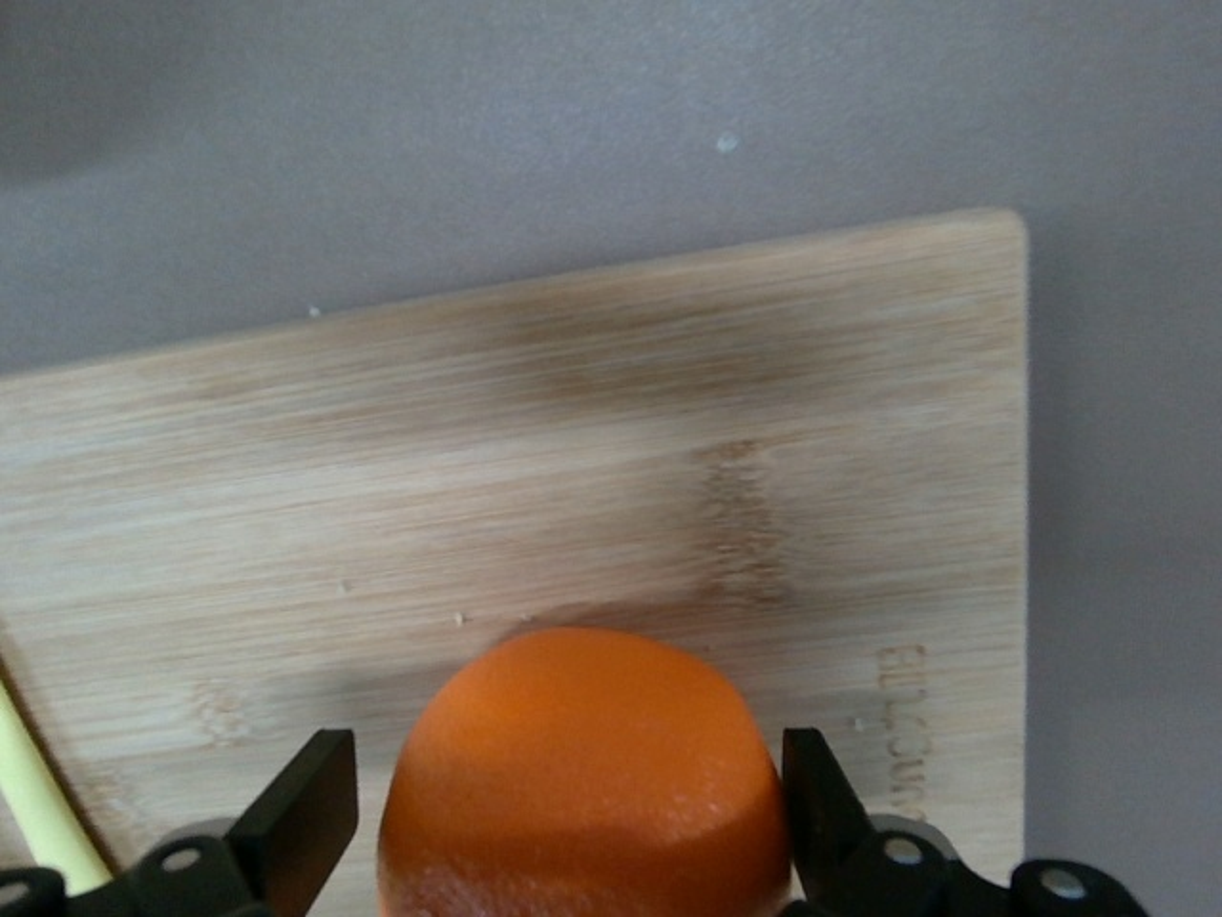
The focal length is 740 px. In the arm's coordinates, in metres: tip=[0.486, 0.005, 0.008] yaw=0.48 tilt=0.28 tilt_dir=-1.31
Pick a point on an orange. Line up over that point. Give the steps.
Orange: pixel (587, 780)
Going straight down, the gripper lands at: (571, 740)
Error right in the picture ~ 0.009 m
Error up in the picture ~ 0.029 m (as if seen from straight overhead; perspective puts the point's pixel below the landing spot)
Picture right, in the arm's axes = (cos(yaw), sin(yaw)) = (cos(0.48), sin(0.48)) = (0.887, 0.462)
Picture up, in the arm's axes = (-sin(yaw), cos(yaw)) = (-0.462, 0.887)
Move = error right * picture right + error up * picture up = 0.009 * (0.887, 0.462) + 0.029 * (-0.462, 0.887) = (-0.005, 0.030) m
New position = tip + move = (0.486, 0.005) + (-0.005, 0.030) = (0.481, 0.035) m
Distance to move = sqrt((-0.005)**2 + 0.030**2) = 0.030 m
Lined up before moving (within 0.02 m)? 0.030 >= 0.02, so no
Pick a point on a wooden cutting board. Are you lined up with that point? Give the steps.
Wooden cutting board: pixel (631, 516)
Going straight down, the gripper lands at: (571, 740)
Error right in the picture ~ 0.014 m
Error up in the picture ~ 0.055 m
Picture right, in the arm's axes = (cos(yaw), sin(yaw)) = (cos(0.48), sin(0.48)) = (0.887, 0.462)
Picture up, in the arm's axes = (-sin(yaw), cos(yaw)) = (-0.462, 0.887)
Move = error right * picture right + error up * picture up = 0.014 * (0.887, 0.462) + 0.055 * (-0.462, 0.887) = (-0.013, 0.055) m
New position = tip + move = (0.486, 0.005) + (-0.013, 0.055) = (0.473, 0.060) m
Distance to move = sqrt((-0.013)**2 + 0.055**2) = 0.057 m
Lined up (within 0.02 m)? 0.057 >= 0.02, so no
